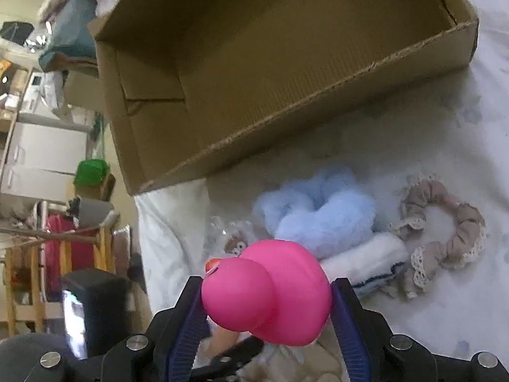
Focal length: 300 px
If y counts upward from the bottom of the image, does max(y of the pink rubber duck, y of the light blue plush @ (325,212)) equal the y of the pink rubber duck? No.
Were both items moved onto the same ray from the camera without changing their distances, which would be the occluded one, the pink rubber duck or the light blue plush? The light blue plush.
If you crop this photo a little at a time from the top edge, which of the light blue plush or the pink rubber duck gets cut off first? The light blue plush.
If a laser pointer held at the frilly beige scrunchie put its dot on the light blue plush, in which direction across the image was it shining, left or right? Left.
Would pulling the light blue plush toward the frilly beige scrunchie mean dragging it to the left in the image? No.
